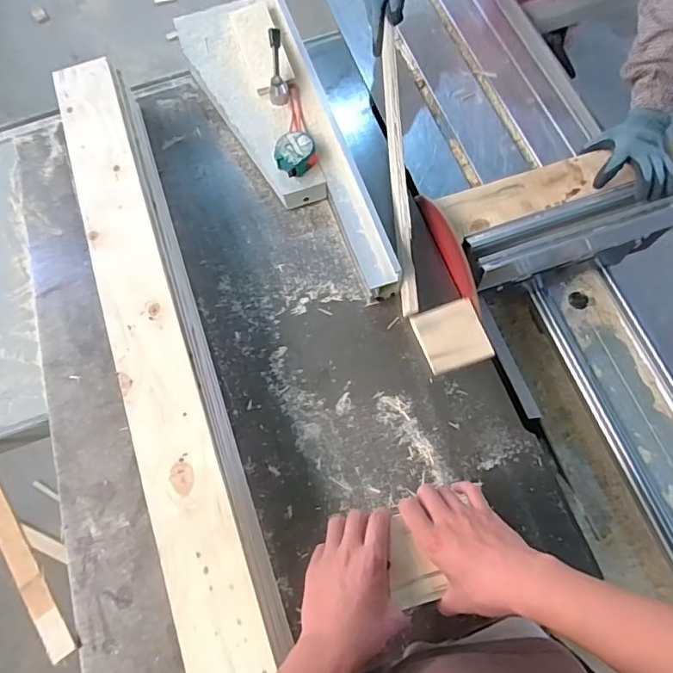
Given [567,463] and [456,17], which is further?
[456,17]

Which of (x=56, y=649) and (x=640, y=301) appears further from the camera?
(x=640, y=301)

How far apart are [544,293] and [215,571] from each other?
64.7 cm

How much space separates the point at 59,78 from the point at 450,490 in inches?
31.16

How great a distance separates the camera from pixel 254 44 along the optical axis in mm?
841

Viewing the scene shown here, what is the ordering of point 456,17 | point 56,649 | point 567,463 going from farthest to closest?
point 456,17 → point 567,463 → point 56,649

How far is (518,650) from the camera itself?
18.67 inches

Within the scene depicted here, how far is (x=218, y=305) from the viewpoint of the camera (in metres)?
0.748

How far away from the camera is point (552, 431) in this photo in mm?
823

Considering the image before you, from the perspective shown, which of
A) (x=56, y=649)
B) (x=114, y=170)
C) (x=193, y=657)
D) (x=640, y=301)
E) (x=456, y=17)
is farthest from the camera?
(x=640, y=301)

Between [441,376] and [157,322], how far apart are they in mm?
384

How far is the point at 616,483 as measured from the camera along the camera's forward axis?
778 mm

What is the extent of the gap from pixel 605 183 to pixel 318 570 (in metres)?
0.683

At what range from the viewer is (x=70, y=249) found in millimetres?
773

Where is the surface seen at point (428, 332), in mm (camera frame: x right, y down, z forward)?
(129, -5, 702)

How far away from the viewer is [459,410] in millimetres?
684

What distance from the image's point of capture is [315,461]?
2.176ft

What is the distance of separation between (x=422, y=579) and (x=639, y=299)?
146.6 cm

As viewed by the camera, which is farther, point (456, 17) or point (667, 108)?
point (456, 17)

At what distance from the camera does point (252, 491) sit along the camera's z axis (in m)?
0.649

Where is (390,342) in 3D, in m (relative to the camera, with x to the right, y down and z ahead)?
(0.078, 0.009, 0.724)

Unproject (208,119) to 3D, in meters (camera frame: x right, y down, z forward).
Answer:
(-0.221, -0.376, 0.862)

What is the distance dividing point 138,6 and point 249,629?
204.3cm
